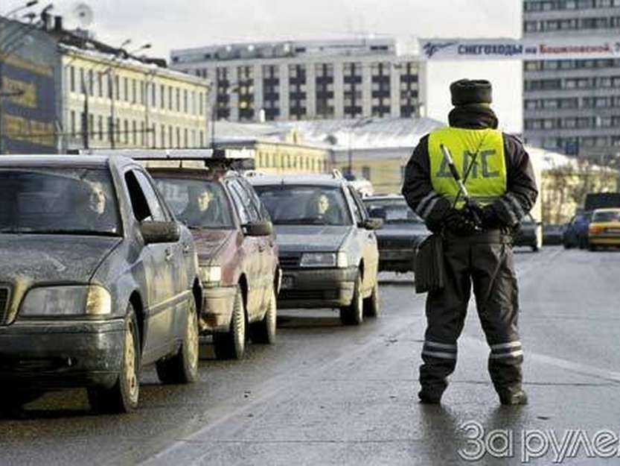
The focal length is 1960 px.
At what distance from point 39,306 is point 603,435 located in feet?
10.1

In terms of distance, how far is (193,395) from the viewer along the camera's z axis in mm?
12235

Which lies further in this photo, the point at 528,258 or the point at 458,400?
the point at 528,258

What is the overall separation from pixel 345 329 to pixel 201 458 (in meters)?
10.4

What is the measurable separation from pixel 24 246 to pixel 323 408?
193 centimetres

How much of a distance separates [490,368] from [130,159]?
299 centimetres

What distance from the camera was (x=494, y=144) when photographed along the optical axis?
11249 mm

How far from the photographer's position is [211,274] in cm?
1497

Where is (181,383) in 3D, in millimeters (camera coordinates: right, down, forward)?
(-857, 1001, 13025)

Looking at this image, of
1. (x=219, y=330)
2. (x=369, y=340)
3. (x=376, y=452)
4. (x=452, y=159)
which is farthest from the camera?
(x=369, y=340)

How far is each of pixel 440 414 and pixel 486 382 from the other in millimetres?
2077

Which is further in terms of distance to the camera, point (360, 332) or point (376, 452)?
point (360, 332)

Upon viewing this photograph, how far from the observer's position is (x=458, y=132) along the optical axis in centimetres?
1123

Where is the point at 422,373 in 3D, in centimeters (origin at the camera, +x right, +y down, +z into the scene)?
(66, 82, 1141)

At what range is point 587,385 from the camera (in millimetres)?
12607

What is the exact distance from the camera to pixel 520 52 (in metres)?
65.3

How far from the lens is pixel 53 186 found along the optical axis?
11.9 m

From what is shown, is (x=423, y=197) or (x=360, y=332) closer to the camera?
(x=423, y=197)

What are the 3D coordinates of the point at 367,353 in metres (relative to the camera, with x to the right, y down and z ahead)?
(0.46, 0.97, 15.77)

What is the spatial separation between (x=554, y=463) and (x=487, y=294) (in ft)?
8.51

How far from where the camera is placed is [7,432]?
1028cm

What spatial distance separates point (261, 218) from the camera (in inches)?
687

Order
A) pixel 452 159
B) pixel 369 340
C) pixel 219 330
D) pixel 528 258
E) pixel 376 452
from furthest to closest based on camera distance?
pixel 528 258
pixel 369 340
pixel 219 330
pixel 452 159
pixel 376 452
